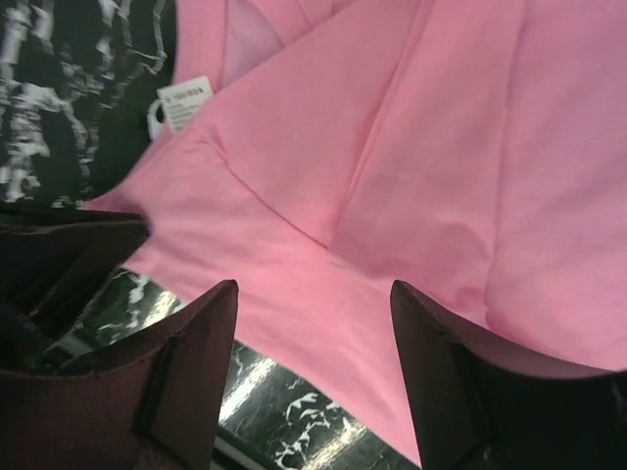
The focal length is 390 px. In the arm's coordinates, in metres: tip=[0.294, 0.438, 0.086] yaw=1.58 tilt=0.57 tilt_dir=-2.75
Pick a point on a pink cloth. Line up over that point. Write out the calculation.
Pink cloth: at (434, 144)
Where the gripper would land: (343, 233)
Offset right in the image ≈ 0.044 m
Offset up in the image ≈ 0.049 m
Image right, in the arm's axes = (cos(yaw), sin(yaw)) = (cos(1.58), sin(1.58)) = (-0.009, 1.000)
Image up, in the arm's axes = (-sin(yaw), cos(yaw)) = (-1.000, -0.009)
Move = offset right × image right + offset up × image up = 0.044 × (-0.009, 1.000) + 0.049 × (-1.000, -0.009) = (-0.049, 0.044) m
Goal = tip + move = (0.294, 0.438) + (-0.049, 0.044) = (0.245, 0.482) m
Length of the move = √((-0.049)² + 0.044²) = 0.066 m
Lined up already (within 0.02 m)? 0.066 ≥ 0.02, so no
